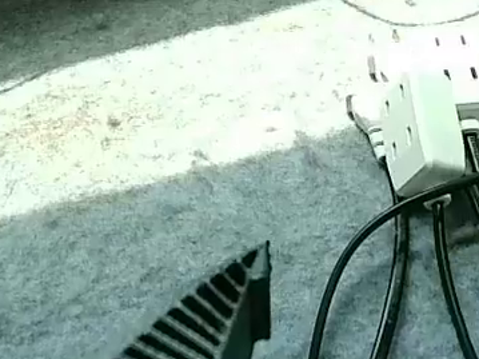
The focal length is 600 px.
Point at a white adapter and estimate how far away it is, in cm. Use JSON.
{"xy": [420, 124], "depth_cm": 23.9}
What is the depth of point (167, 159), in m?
0.275
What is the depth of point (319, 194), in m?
0.255
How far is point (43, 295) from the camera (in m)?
0.234
